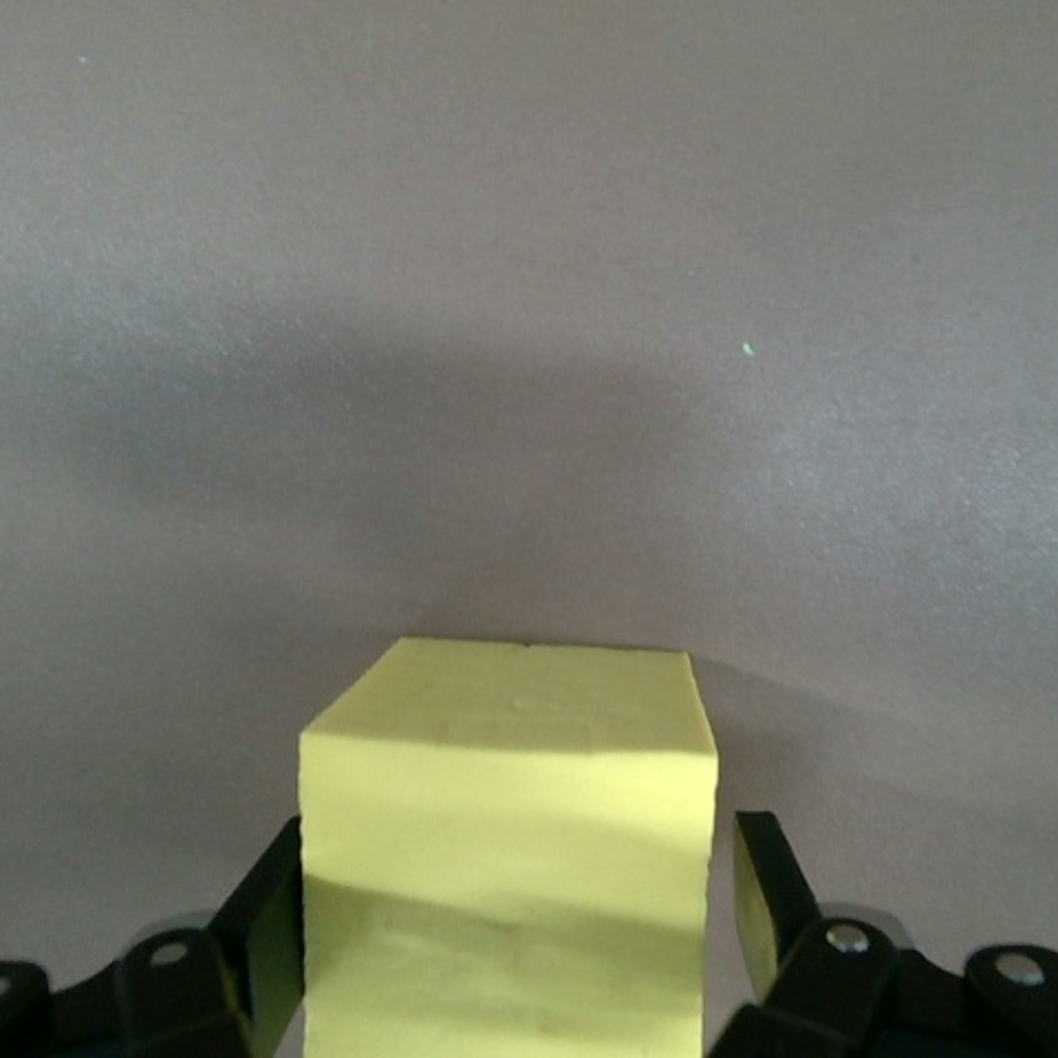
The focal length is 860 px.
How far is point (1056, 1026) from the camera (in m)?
0.091
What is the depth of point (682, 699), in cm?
15.0
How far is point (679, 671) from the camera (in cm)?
16.8
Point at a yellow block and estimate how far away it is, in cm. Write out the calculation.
Pixel: (508, 803)
Endpoints: (303, 848), (708, 848)
Apparent size = 708 - 303 = 405 px
Physical size ≈ 5.9 cm
Distance from the camera = focal length * physical size / apparent size = 860 * 5.9 / 405 = 12.5 cm
